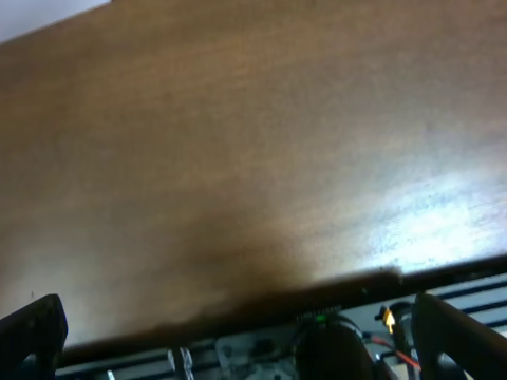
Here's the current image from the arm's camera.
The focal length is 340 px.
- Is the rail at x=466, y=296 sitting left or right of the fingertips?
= right
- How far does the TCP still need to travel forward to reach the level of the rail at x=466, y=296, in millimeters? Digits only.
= 171
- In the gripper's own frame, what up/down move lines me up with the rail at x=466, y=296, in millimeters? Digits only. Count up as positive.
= -147
